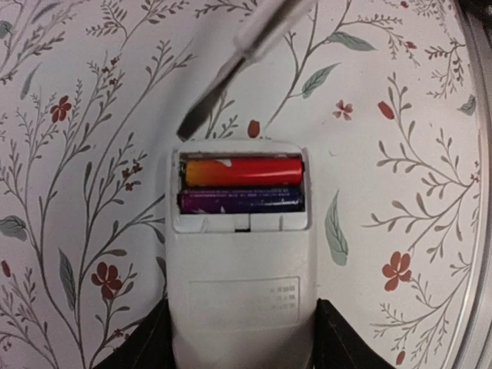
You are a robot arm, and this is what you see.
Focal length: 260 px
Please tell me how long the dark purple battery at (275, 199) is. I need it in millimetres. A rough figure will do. 44 millimetres
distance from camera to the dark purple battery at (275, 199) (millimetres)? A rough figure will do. 92 millimetres
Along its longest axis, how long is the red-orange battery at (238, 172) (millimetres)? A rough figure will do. 42 millimetres
